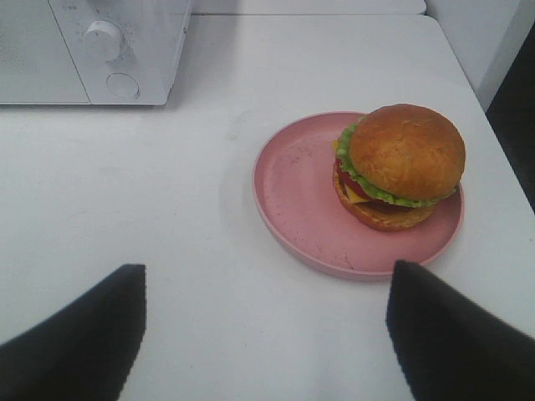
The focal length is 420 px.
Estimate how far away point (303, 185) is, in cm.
44.3
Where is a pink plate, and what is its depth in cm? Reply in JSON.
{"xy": [302, 210], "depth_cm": 42.1}
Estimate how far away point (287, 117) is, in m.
0.52
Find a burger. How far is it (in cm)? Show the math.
Location: (399, 156)
Endpoints: (338, 196), (460, 135)
Apparent size = √((460 − 338)² + (196 − 135)²) = 136 px
Real size ≈ 12.0 cm
Depth = focal length × real size / apparent size = 420 × 12.0 / 136 = 37.1 cm
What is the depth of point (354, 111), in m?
0.53
